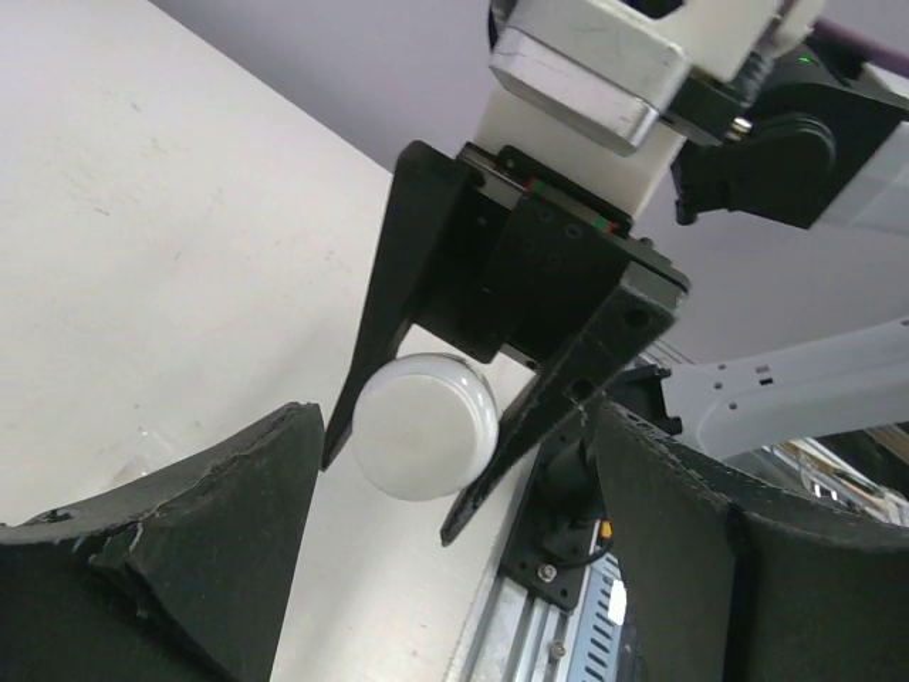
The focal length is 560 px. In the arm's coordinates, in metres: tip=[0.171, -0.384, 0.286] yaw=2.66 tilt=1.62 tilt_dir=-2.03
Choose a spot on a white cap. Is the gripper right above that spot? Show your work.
White cap: pixel (423, 434)
Where the gripper would land: (410, 465)
Offset right in the picture: about 0.001 m
Offset up in the picture: about 0.007 m
Picture right, in the arm's axes = (cos(yaw), sin(yaw)) = (cos(2.66), sin(2.66)) = (-0.886, 0.463)
Picture up, in the arm's axes = (-sin(yaw), cos(yaw)) = (-0.463, -0.886)
Move = offset right * picture right + offset up * picture up = 0.001 * (-0.886, 0.463) + 0.007 * (-0.463, -0.886) = (-0.004, -0.006) m
New position = tip + move = (0.171, -0.384) + (-0.004, -0.006) = (0.167, -0.390) m
Length of the move = sqrt((-0.004)^2 + (-0.006)^2) = 0.007 m
Lined up (within 0.02 m)? 0.007 < 0.02, so yes
